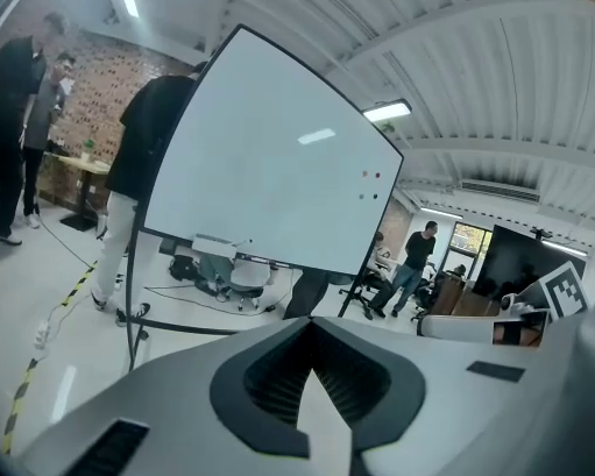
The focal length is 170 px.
Find any board. Give the pixel, then the depth in inches.
Answer: (x=260, y=165), 26.4 inches
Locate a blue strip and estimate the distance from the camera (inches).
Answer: Not in the image.
